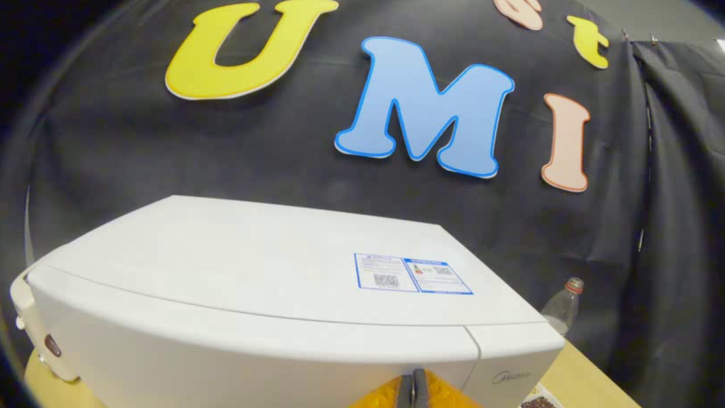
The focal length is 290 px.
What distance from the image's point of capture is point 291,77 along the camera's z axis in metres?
0.51

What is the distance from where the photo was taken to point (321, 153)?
540mm

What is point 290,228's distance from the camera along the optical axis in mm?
284

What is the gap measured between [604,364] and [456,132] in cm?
99.9

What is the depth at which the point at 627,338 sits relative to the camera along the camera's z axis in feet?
1.61

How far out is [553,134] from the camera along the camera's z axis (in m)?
0.60

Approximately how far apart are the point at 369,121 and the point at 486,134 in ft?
0.85

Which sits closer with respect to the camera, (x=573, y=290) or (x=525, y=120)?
(x=573, y=290)

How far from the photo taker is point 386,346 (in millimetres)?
129

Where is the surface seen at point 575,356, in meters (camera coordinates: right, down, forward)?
(0.459, 0.360, 0.399)

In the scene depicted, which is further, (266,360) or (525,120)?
(525,120)

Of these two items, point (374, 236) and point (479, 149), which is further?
point (479, 149)

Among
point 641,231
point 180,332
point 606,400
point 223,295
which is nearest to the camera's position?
point 180,332

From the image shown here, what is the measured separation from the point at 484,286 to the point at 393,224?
6.36 inches

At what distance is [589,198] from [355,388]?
2.653 ft

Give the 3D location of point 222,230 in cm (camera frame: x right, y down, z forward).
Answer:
(-13.8, 2.3, 25.3)

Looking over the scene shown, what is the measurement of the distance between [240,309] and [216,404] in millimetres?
82

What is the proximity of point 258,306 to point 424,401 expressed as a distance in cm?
10.8

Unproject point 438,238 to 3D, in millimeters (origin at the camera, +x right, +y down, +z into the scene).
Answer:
(90, 45, 325)

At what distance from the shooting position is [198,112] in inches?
18.64

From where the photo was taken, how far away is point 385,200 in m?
0.57

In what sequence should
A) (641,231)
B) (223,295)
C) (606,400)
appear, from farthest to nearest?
1. (641,231)
2. (606,400)
3. (223,295)

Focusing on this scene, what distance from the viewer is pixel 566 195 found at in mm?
603
